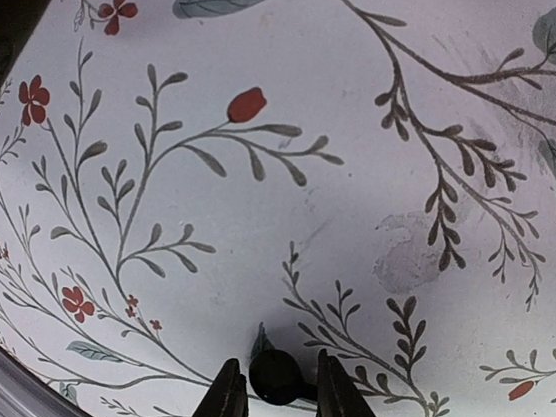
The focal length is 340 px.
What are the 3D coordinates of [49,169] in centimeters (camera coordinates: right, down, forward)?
(-8.1, -1.3, 10.1)

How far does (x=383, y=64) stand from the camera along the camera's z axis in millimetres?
78

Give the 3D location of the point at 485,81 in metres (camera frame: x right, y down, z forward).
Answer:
(0.054, -0.033, 0.074)

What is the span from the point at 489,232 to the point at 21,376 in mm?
232

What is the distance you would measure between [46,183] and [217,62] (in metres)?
0.076

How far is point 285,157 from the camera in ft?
0.285

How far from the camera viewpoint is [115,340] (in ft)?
0.364

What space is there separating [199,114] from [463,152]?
71 mm

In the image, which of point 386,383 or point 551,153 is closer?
point 551,153

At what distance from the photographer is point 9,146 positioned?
4.08 inches

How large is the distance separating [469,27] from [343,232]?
65 mm

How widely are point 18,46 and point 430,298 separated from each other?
0.168 metres

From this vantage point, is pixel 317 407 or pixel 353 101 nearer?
pixel 353 101

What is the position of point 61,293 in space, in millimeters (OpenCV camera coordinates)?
(-84, 34, 112)

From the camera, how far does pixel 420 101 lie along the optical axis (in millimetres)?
78

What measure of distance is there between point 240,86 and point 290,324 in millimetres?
68

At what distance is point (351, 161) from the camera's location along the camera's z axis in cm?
8.4

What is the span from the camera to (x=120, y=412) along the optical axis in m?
0.121

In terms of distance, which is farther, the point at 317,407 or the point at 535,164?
the point at 317,407

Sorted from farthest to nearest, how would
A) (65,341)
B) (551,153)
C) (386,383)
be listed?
(65,341) > (386,383) > (551,153)

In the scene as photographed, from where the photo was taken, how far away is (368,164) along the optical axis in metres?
0.084

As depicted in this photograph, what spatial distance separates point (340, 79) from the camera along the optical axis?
81mm

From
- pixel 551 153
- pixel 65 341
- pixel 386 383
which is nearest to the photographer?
pixel 551 153
